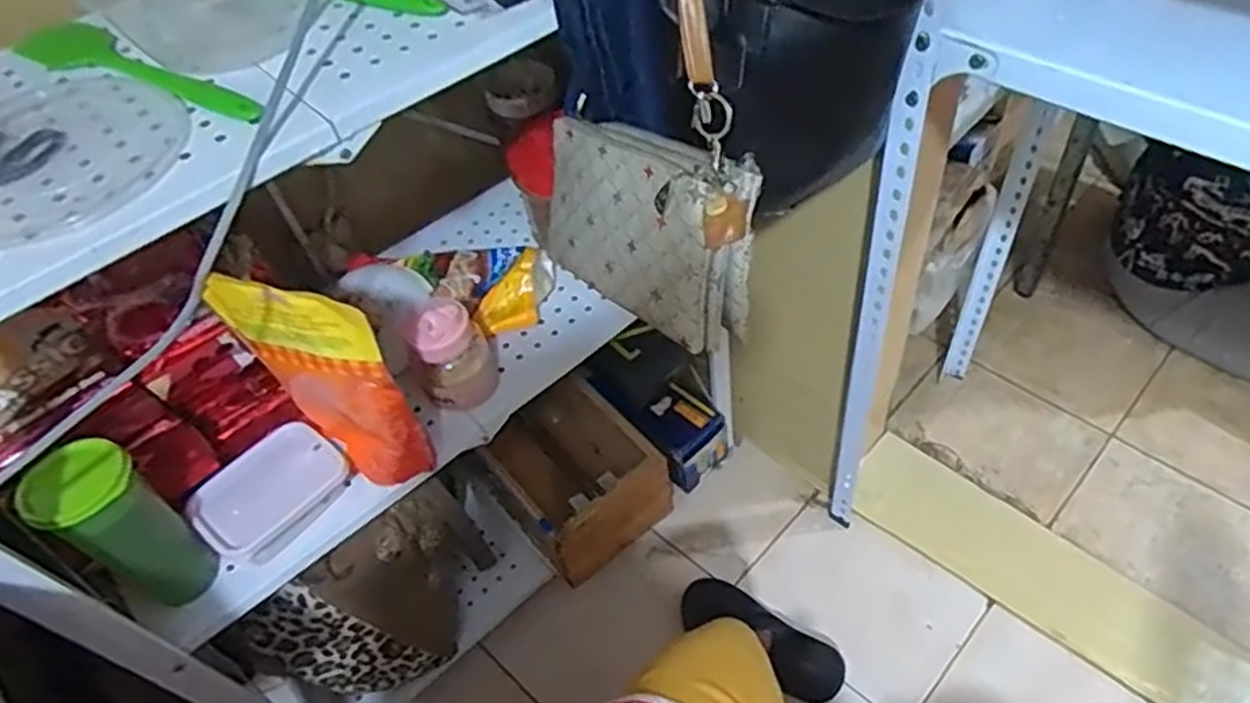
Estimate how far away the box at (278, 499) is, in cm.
75.2
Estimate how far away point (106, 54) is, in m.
0.574
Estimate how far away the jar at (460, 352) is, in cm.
80.7
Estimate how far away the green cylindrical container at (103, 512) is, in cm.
67.3
